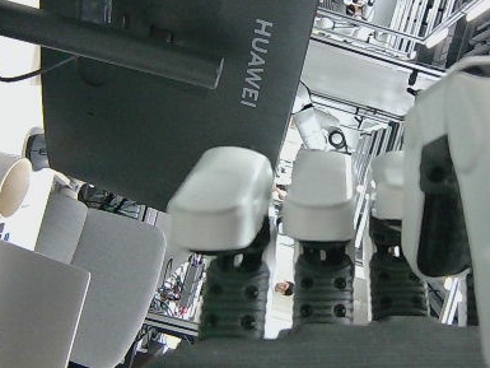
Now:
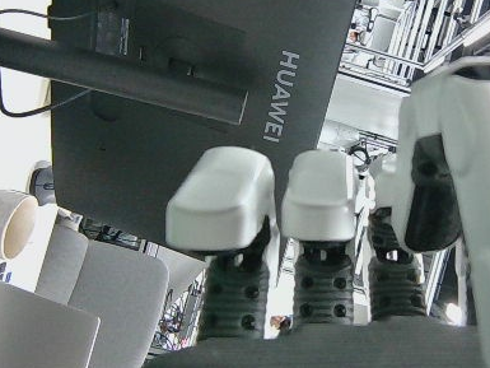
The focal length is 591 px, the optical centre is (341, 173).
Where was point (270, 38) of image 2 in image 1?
[245, 7]
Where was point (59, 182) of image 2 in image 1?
[51, 147]
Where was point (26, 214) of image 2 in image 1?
[20, 175]
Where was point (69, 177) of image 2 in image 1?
[61, 142]
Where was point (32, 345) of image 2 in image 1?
[28, 299]
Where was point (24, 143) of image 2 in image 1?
[18, 109]
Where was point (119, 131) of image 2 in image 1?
[105, 97]
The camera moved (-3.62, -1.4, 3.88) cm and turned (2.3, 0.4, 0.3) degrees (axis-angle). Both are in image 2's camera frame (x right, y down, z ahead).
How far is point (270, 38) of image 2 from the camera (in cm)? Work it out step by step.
In image 1: (245, 7)
Lens distortion: small
Corrected for the turn = (245, 7) rotated by (-2.3, -0.4, -0.3) degrees = (241, 33)
Shift in x = 241 − 270 = -29 px
Pixels from centre = 241 − 341 = -100 px
Depth = (focal length × move right − pixels from centre × move ahead) ÷ shift = (591 × (-3.62) − (-100) × 3.88) ÷ (-29) = (-2139.42 − (-388)) ÷ (-29) = -1751.42 ÷ (-29) = 60.4 cm
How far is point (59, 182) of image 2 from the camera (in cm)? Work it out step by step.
In image 1: (51, 147)
Lens distortion: small
Corrected for the turn = (51, 147) rotated by (-2.3, -0.4, -0.3) degrees = (46, 172)
Shift in x = 46 − 59 = -13 px
Pixels from centre = 46 − 341 = -295 px
Depth = (focal length × move right − pixels from centre × move ahead) ÷ shift = (591 × (-3.62) − (-295) × 3.88) ÷ (-13) = (-2139.42 − (-1144.6)) ÷ (-13) = -994.82 ÷ (-13) = 76.5 cm
